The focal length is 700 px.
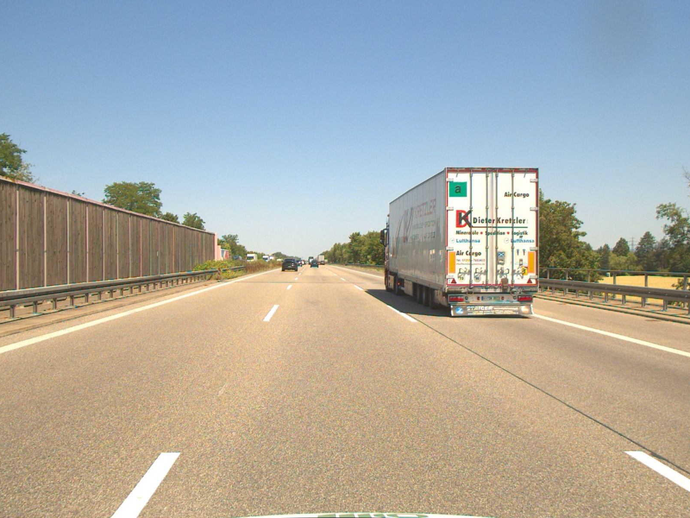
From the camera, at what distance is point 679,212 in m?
60.3

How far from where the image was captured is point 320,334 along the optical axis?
14454 mm

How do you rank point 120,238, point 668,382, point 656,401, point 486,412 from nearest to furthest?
point 486,412 < point 656,401 < point 668,382 < point 120,238

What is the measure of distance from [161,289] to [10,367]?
72.5ft

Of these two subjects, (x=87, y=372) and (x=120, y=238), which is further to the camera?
(x=120, y=238)

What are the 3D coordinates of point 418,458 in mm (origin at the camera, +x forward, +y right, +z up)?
(5465, 577, -1489)

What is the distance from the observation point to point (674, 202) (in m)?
61.4

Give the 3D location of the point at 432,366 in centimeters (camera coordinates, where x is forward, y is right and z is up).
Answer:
(1026, 129, -150)

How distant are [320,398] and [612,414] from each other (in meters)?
3.08

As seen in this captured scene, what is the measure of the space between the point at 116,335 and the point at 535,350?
804 cm

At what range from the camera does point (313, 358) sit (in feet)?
36.1

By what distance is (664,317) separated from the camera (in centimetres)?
1868

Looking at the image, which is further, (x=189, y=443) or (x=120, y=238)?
(x=120, y=238)

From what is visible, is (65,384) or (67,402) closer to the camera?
(67,402)

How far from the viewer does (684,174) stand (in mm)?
61523

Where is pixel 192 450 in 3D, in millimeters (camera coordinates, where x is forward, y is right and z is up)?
(5697, -1244, -1498)

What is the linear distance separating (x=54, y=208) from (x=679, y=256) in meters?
54.8

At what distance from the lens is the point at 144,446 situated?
226 inches

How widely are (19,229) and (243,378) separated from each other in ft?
41.8

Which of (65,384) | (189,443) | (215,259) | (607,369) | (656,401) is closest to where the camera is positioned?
(189,443)

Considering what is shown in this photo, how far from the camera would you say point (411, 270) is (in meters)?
25.8

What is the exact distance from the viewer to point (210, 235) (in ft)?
185

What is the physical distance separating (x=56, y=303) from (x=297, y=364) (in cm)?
1078
